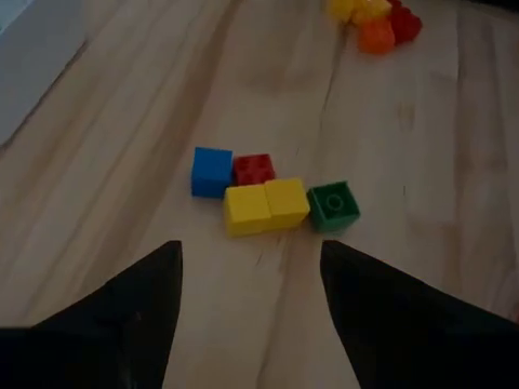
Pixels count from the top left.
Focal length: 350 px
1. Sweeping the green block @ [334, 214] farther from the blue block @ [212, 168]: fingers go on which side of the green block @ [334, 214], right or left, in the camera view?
left
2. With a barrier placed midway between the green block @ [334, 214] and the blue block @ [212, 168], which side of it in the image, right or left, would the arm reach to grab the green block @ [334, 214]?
right
